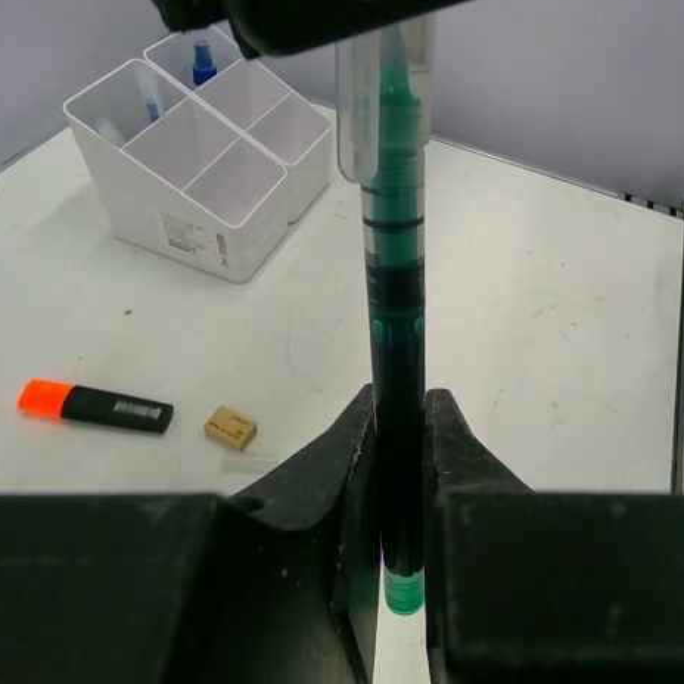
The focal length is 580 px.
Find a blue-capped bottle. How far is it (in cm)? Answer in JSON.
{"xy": [204, 61], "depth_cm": 55.0}
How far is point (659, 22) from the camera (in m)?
0.619
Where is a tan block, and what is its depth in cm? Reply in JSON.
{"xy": [230, 428], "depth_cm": 43.2}
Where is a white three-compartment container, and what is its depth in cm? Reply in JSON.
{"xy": [205, 154], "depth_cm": 55.1}
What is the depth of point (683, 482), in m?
0.474
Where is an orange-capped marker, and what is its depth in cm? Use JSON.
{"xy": [95, 406], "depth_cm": 42.4}
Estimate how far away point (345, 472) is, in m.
0.090
